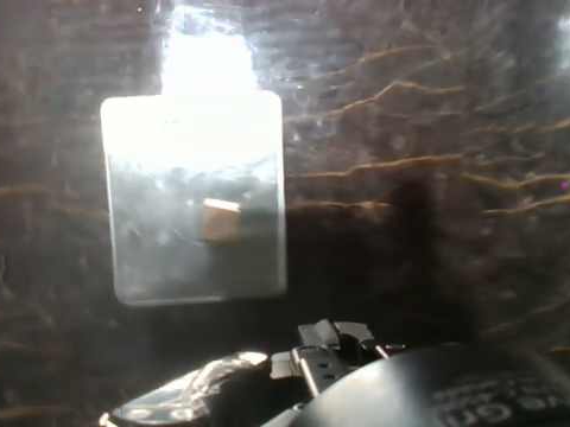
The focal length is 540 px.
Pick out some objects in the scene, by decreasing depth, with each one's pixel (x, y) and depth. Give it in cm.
- small brown cube: [221, 218], 33.0 cm
- clear plastic tray: [196, 186], 32.6 cm

